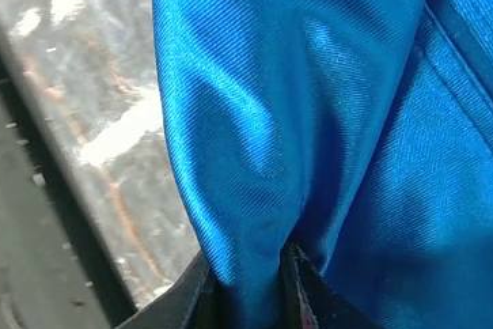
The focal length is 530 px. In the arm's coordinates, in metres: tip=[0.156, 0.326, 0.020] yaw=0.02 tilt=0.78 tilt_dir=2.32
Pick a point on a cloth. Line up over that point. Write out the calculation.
Cloth: pixel (366, 108)
Where the gripper would land: (273, 245)
Gap right in the image ≈ 0.033 m
Gap up in the image ≈ 0.045 m
Image right, in the arm's axes = (cos(yaw), sin(yaw)) = (cos(0.02), sin(0.02)) = (1.000, 0.020)
Image up, in the arm's axes = (-sin(yaw), cos(yaw)) = (-0.020, 1.000)
Move = gap right · image right + gap up · image up = 0.033 · (1.000, 0.020) + 0.045 · (-0.020, 1.000) = (0.032, 0.046) m
New position = tip + move = (0.156, 0.326) + (0.032, 0.046) = (0.188, 0.372) m
Distance to move = √(0.032² + 0.046²) = 0.056 m
Lined up before the move (within 0.02 m)? 0.056 ≥ 0.02, so no
